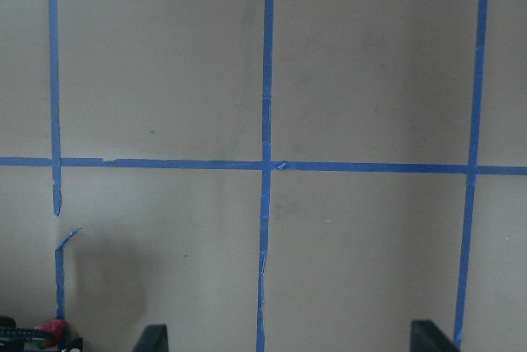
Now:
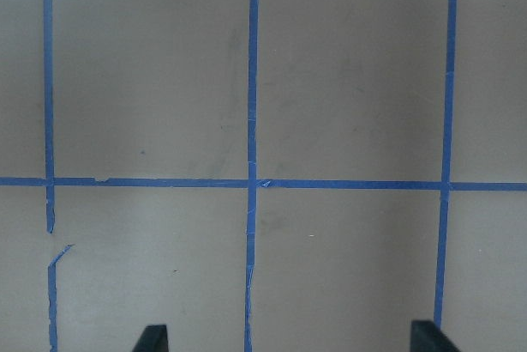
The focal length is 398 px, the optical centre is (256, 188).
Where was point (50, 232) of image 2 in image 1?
[57, 214]
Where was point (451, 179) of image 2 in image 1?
[478, 163]
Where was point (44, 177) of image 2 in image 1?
[50, 157]
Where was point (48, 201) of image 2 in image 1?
[54, 182]
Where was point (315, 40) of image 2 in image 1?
[335, 12]
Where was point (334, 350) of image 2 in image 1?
[350, 340]
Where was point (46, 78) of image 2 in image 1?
[52, 53]
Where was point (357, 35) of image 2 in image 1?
[381, 7]
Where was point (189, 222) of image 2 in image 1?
[200, 206]
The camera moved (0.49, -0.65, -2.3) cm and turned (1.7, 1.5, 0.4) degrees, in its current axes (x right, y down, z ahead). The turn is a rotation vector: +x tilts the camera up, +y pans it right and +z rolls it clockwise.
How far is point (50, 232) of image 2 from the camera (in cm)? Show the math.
Match in image 1: (57, 214)
Lens distortion: small
With the camera's turn undone = (57, 214) rotated by (-1.7, -1.5, -0.4) degrees = (44, 228)
Parallax in x = 44 − 50 = -6 px, too small to triangulate
Depth by eye ≈ 48.4 cm
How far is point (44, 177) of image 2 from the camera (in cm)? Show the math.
Match in image 1: (50, 157)
Lens distortion: small
With the camera's turn undone = (50, 157) rotated by (-1.7, -1.5, -0.4) degrees = (37, 170)
Parallax in x = 37 − 44 = -7 px, too small to triangulate
Depth by eye ≈ 47.7 cm
